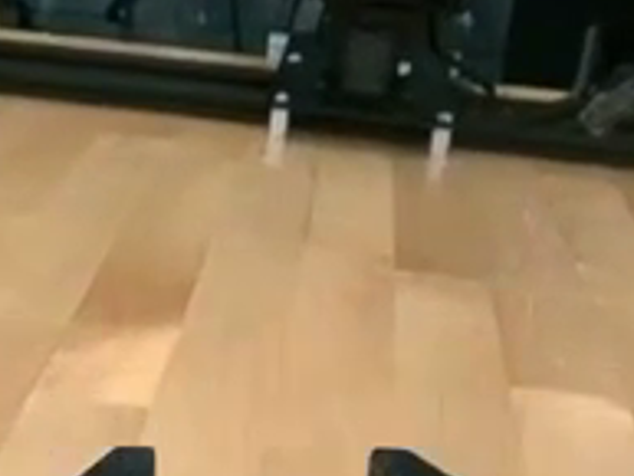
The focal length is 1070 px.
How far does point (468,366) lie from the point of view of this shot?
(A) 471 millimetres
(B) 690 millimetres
A
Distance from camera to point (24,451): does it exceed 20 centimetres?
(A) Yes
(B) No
A
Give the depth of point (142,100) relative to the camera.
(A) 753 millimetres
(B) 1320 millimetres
A
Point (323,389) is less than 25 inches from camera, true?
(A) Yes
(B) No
A
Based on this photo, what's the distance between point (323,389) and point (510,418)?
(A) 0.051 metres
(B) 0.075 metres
B
